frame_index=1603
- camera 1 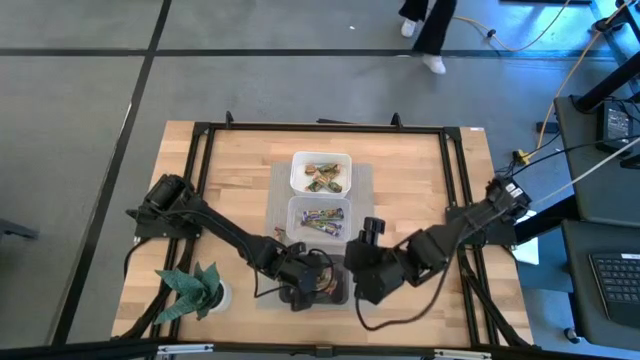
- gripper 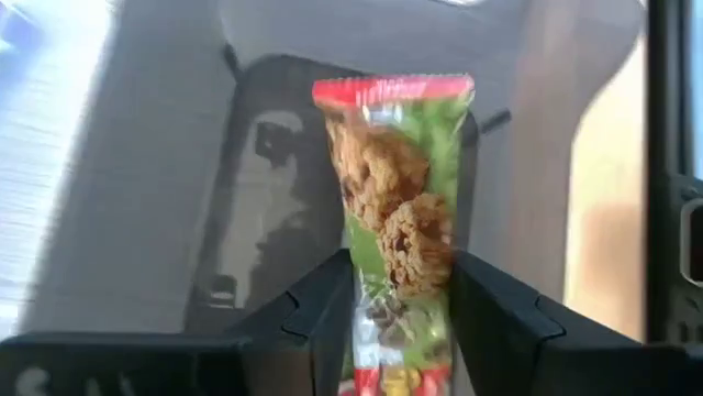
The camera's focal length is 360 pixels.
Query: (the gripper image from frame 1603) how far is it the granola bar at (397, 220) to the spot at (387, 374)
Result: The distance is about 4.3 centimeters.
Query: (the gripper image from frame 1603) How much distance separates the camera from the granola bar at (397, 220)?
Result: The granola bar at (397, 220) sits about 9.6 centimeters away.
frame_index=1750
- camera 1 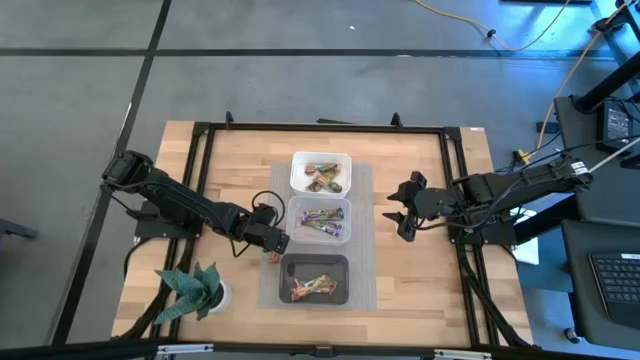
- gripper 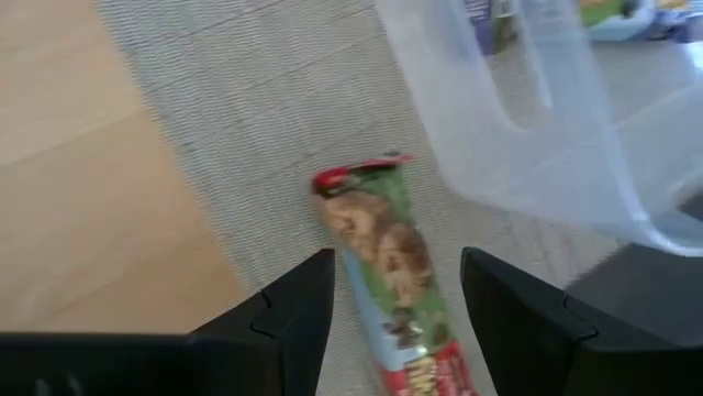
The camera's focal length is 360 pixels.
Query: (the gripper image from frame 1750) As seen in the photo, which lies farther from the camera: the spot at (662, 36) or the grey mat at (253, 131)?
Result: The spot at (662, 36), by depth.
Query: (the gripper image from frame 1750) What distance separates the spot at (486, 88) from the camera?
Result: It's 15.6 centimeters away.
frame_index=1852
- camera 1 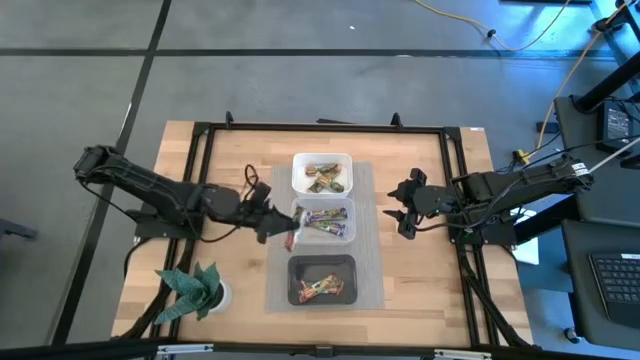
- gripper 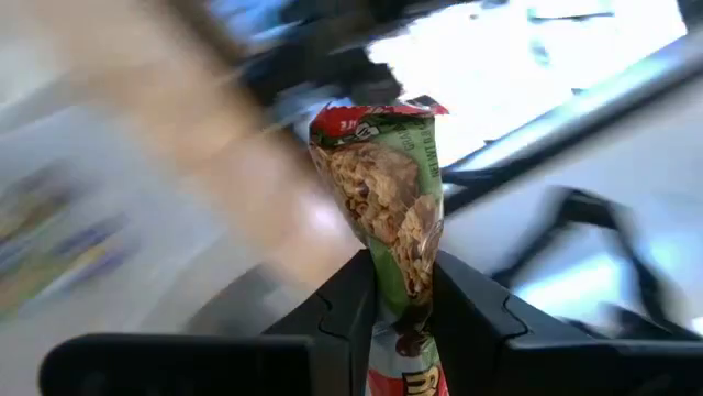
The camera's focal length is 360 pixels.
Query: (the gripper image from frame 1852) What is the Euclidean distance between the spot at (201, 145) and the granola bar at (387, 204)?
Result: Straight line: 40.1 centimeters.
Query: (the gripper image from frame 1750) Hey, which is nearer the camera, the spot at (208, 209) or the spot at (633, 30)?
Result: the spot at (208, 209)
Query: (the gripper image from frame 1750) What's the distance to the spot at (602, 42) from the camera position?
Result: It's roughly 17.4 centimeters from the lens.
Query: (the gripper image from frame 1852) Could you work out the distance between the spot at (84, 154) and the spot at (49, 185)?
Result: Looks like 4.4 centimeters.
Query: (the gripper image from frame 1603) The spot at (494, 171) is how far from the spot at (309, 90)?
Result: Straight line: 10.3 centimeters.
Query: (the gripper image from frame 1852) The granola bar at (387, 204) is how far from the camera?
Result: 8.6 centimeters or so.
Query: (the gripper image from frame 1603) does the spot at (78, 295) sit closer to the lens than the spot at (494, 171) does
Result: Yep.
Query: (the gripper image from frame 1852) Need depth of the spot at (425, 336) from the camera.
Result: Roughly 9.1 centimeters.
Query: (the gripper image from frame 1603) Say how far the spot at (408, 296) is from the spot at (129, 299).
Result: I'd say 11.6 centimeters.
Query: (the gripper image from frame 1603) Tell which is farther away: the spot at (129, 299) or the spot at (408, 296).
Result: It's the spot at (129, 299).
